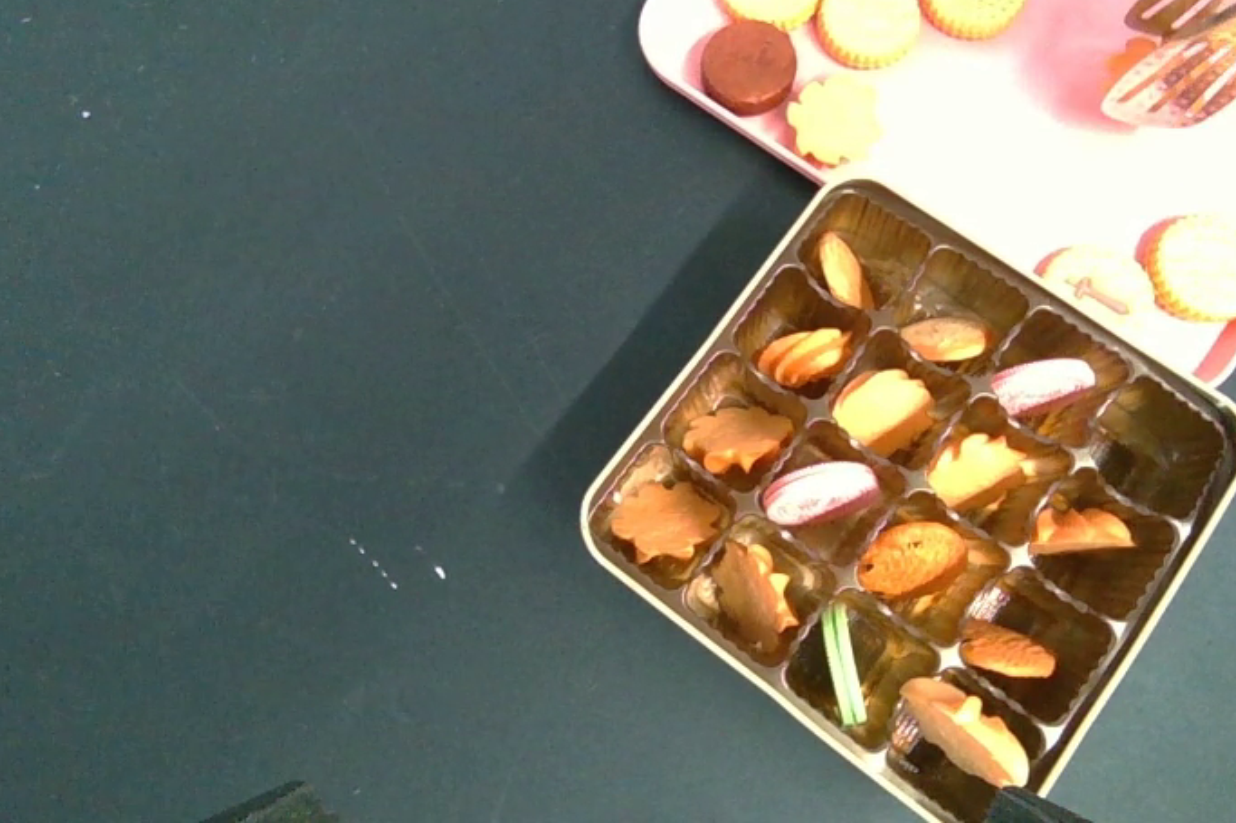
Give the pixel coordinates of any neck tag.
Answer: The camera can't see the neck tag from here.
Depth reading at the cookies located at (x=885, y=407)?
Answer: The cookies located at (x=885, y=407) has a depth from the camera of 30 cm.
